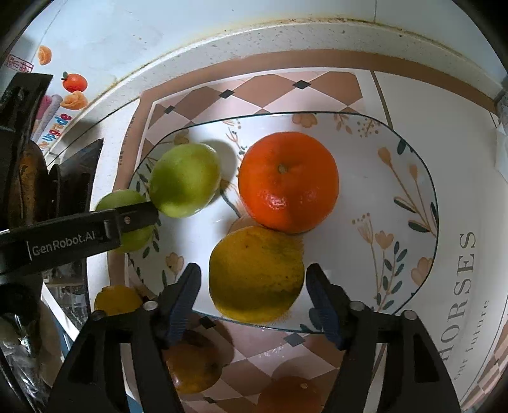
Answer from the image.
(1) Depth estimate for the green apple located at <186, 177>, please.
A: 5.8 cm
B: 12.5 cm
Solution: B: 12.5 cm
(2) How much is the width of the orange located at <288, 175>?
A: 11.5 cm
B: 6.0 cm
Solution: B: 6.0 cm
